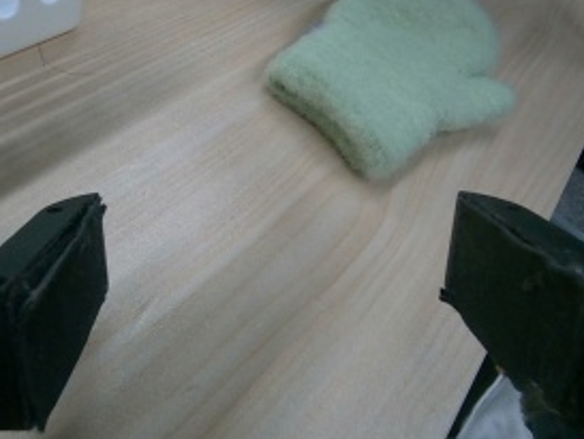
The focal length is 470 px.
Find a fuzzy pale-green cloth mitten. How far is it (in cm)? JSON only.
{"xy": [381, 76], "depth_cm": 17.6}
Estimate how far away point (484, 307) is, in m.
0.084
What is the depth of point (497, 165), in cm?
19.6
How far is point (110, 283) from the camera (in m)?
0.119
